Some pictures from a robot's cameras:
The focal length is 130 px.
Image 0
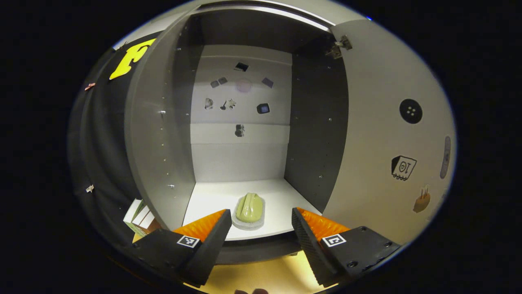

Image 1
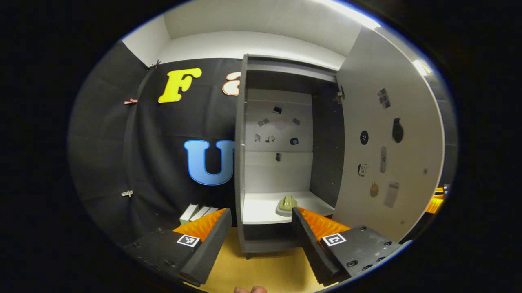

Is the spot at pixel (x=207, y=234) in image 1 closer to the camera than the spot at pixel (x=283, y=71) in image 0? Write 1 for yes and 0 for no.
1

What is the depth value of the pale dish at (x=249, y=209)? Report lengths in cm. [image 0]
28.3 centimetres

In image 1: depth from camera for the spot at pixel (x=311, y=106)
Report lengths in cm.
69.6 centimetres

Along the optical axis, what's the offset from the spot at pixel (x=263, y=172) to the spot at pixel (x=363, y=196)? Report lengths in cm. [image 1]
-39.2 centimetres

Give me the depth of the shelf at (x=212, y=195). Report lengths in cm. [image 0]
36.1 centimetres

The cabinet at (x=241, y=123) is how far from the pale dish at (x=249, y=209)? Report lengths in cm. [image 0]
31.7 centimetres

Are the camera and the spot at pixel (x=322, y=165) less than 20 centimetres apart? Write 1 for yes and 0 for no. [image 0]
0

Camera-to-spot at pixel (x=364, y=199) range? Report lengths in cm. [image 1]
25.5 centimetres

